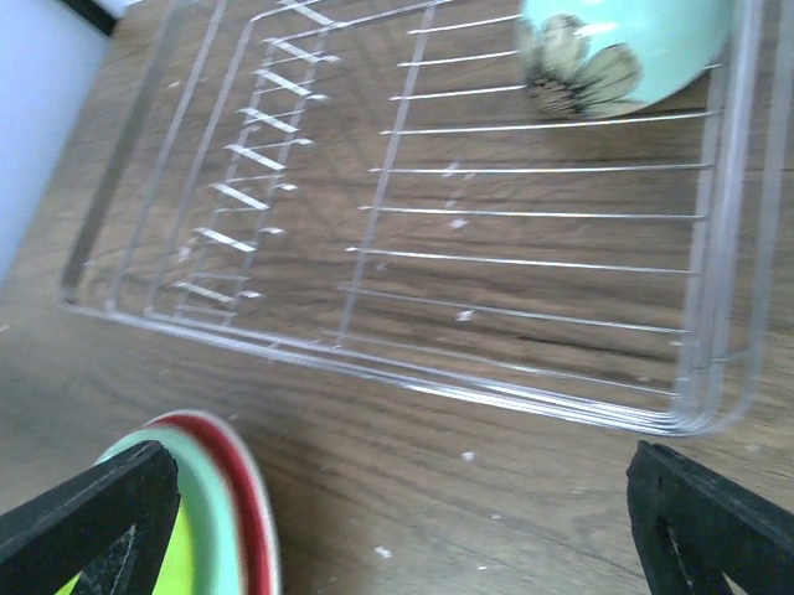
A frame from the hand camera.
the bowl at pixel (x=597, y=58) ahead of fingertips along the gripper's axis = 21.0 cm
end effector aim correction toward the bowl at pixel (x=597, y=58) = 10.2 cm right and 7.8 cm up
